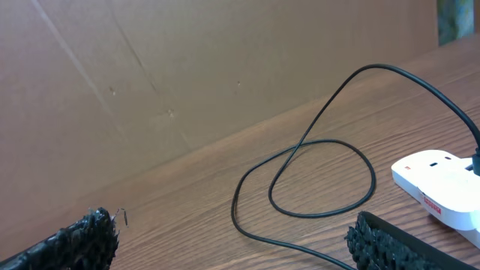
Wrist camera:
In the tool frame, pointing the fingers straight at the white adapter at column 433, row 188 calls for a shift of 18.1 centimeters right and 6.8 centimeters down.
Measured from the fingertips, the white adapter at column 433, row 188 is 22.4 centimeters away.
